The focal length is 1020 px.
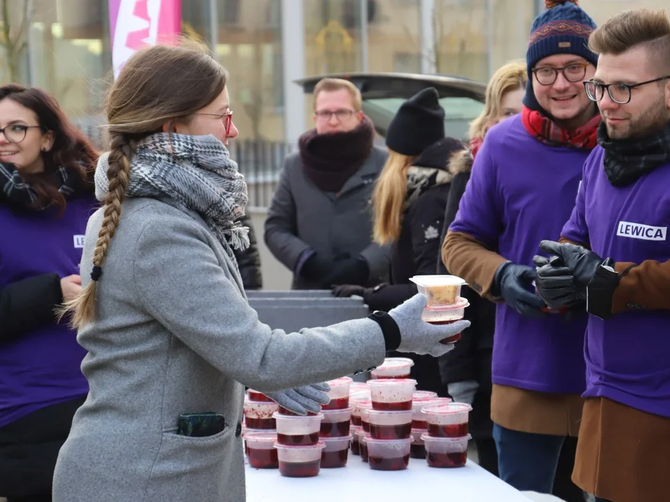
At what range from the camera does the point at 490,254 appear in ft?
11.9

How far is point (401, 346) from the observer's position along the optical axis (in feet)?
7.75

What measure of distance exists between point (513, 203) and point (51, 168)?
183 centimetres

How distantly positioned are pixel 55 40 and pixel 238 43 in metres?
2.87

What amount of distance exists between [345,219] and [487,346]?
1826 mm

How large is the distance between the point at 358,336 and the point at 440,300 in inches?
15.3

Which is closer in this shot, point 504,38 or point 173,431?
point 173,431

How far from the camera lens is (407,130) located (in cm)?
481

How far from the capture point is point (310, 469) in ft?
10.6

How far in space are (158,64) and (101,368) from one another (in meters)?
0.71

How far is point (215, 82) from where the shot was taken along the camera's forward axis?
93.8 inches

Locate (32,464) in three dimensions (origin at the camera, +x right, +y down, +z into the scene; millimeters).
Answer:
(-1118, 788, 3781)

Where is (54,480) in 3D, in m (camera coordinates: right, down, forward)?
(-0.64, 0.53, 2.34)

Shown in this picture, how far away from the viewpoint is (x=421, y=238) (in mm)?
4526

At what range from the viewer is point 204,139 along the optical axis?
7.63 ft

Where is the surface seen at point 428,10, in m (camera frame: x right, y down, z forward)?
(1.54, -3.96, 16.75)

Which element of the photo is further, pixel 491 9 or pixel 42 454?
pixel 491 9

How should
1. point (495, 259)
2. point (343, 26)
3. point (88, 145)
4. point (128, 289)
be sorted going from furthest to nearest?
point (343, 26) > point (88, 145) > point (495, 259) > point (128, 289)

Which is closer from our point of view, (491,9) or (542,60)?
(542,60)

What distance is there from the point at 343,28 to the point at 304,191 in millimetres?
11270

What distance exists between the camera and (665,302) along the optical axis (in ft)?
9.26

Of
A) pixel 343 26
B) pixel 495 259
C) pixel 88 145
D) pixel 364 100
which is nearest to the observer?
pixel 495 259

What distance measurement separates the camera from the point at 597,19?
29.1 feet
